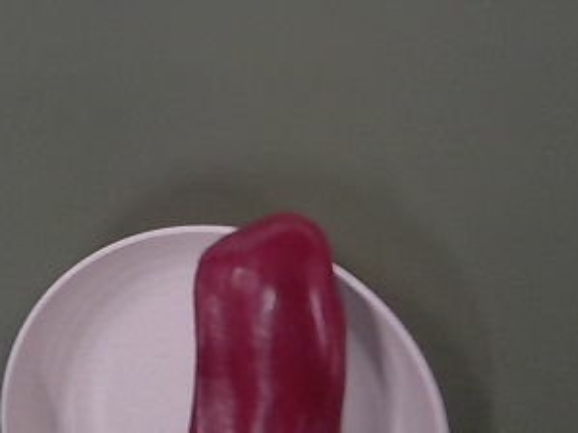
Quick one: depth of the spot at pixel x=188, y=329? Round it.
about 42 cm
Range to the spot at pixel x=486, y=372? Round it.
about 42 cm
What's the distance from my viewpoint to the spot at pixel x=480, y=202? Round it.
about 40 cm
